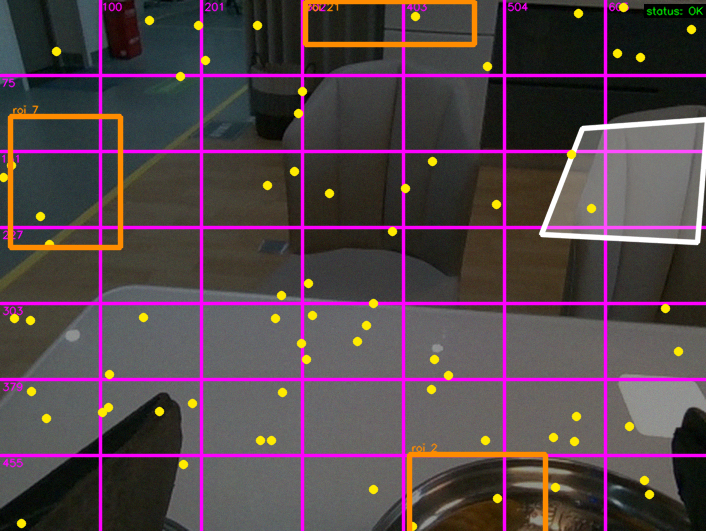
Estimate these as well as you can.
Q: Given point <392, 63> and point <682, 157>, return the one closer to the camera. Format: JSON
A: {"estimate": "point <682, 157>"}
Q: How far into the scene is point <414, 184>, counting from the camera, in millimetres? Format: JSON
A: {"estimate_mm": 1449}
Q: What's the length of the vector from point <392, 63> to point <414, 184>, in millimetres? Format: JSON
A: {"estimate_mm": 277}
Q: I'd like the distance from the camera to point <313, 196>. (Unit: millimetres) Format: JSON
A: {"estimate_mm": 1508}
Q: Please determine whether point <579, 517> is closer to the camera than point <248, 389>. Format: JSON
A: {"estimate": true}
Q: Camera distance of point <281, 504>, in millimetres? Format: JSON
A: {"estimate_mm": 511}
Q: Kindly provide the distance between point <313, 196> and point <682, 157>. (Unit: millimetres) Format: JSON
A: {"estimate_mm": 820}
